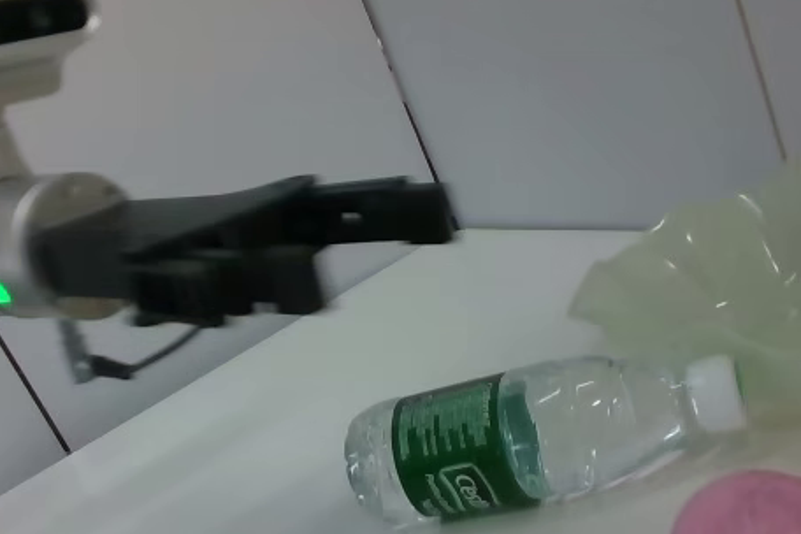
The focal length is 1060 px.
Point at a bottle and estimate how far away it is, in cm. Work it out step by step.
Location: (559, 429)
Edges: (351, 479), (738, 386)
Apparent size = √((738 − 351)² + (479 − 386)²) = 398 px
Real size ≈ 17.3 cm
Distance = focal length × real size / apparent size = 1060 × 17.3 / 398 = 46.1 cm
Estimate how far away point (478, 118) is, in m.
0.871
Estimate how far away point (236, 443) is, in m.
0.731
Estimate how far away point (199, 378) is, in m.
0.909
